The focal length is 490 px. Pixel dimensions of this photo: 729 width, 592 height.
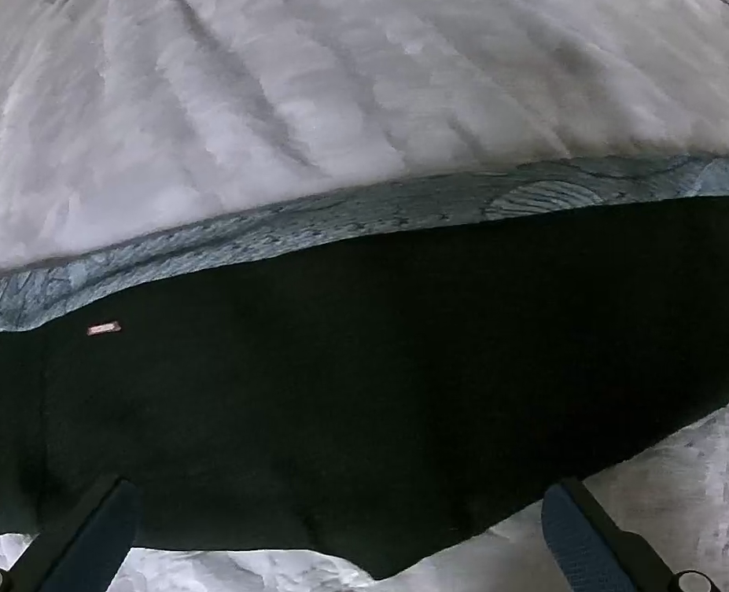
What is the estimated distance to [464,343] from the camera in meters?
0.258

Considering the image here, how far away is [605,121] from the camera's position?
31.1 cm

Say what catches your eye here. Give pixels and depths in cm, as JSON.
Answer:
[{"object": "blue patterned strip", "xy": [412, 200], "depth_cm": 28.9}, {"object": "pale grey bedspread", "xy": [333, 63], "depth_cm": 33.9}]

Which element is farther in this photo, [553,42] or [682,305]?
[553,42]

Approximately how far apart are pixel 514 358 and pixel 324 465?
0.116 metres

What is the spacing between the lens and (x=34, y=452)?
243 mm

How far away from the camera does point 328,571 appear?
0.231 m

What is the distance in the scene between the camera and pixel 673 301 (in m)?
0.257

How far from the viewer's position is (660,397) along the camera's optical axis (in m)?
0.239

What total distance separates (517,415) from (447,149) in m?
0.175

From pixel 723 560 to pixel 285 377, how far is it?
296mm

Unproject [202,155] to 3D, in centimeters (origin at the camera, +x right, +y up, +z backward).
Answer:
(-11.2, 10.1, -32.0)

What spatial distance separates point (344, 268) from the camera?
275 mm

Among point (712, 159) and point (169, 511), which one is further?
point (712, 159)

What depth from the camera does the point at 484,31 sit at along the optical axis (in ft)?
1.121

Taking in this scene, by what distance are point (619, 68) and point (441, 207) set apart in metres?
0.215

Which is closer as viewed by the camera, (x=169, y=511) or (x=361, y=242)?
(x=169, y=511)

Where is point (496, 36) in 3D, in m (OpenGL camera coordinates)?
(0.106, 0.208, -0.339)
